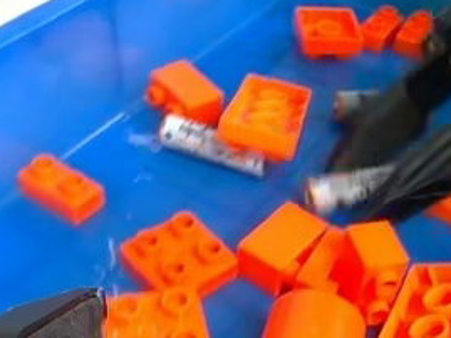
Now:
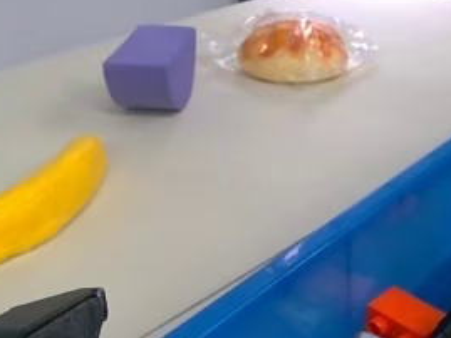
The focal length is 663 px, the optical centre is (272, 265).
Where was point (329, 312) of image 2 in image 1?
[96, 75]
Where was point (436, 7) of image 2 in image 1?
out of view
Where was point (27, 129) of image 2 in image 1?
out of view
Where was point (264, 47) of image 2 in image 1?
out of view
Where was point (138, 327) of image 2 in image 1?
out of view
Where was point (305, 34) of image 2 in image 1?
out of view
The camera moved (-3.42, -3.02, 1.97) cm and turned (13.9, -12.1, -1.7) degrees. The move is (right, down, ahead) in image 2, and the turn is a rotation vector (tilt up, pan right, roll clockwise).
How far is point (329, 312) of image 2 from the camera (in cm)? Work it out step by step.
Match in image 1: (96, 75)
Lens distortion: small
Without the rotation = (96, 75) rotated by (-13.9, 12.1, 1.7) degrees = (247, 242)
Disparity in x = 247 - 329 = -82 px
Pixels from centre = 247 - 272 = -25 px
Depth = (focal length · move right - pixels from centre · move ahead) / disparity = (663 · (-3.42) - (-25) · 1.97) / (-82) = (-2267.46 - (-49.25)) / (-82) = -2218.21 / (-82) = 27.1 cm
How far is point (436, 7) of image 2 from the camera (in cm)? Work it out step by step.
Match in image 1: out of view, so can't triangulate
Depth ≈ 74.5 cm
